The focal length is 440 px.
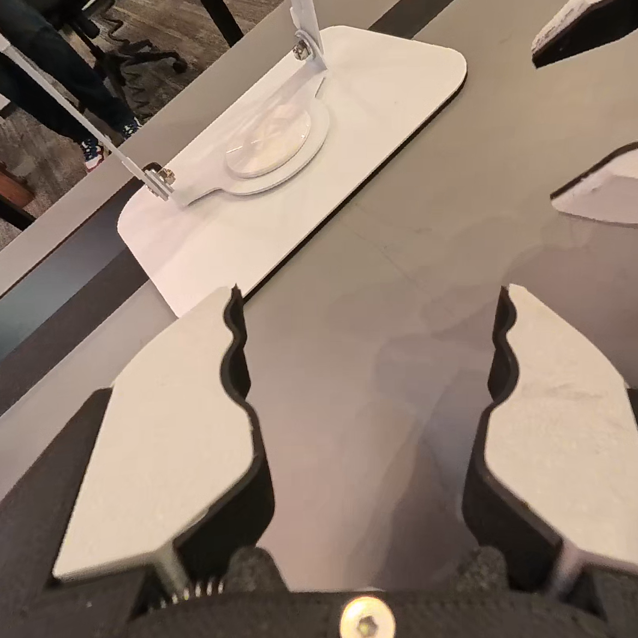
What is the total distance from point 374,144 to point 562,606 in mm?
243

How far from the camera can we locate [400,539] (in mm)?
149

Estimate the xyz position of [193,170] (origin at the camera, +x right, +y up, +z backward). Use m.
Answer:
(-0.084, 0.103, -0.320)

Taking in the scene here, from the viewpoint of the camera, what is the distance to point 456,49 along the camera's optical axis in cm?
26.6

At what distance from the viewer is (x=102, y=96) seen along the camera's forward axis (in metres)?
1.99

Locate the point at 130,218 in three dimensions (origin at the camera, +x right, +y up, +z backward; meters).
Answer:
(-0.131, 0.072, -0.335)

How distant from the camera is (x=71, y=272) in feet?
1.12

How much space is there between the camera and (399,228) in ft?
0.71

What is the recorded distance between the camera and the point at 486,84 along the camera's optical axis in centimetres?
23.8

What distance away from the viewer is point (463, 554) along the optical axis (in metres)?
0.14

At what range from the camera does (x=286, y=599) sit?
52mm

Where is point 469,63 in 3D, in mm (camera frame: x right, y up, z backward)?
(92, 152, -254)

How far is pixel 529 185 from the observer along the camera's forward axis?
0.19m

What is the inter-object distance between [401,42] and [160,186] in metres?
0.18
